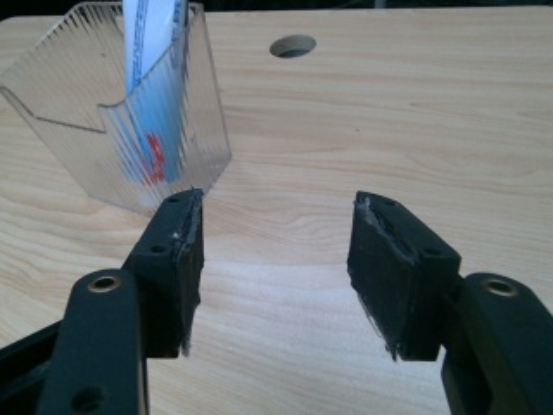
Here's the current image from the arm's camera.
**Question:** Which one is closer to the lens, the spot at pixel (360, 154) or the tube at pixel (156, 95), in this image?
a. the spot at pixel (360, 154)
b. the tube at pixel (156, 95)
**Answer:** b. the tube at pixel (156, 95)

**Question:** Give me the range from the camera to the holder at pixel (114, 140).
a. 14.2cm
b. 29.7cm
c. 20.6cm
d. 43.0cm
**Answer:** c. 20.6cm

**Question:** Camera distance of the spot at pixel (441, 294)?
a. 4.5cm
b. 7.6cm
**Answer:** b. 7.6cm

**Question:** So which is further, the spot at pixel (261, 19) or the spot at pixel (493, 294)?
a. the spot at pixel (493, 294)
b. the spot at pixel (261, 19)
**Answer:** b. the spot at pixel (261, 19)

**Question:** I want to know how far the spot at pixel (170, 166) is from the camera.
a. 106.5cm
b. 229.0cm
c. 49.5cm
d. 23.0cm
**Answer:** d. 23.0cm

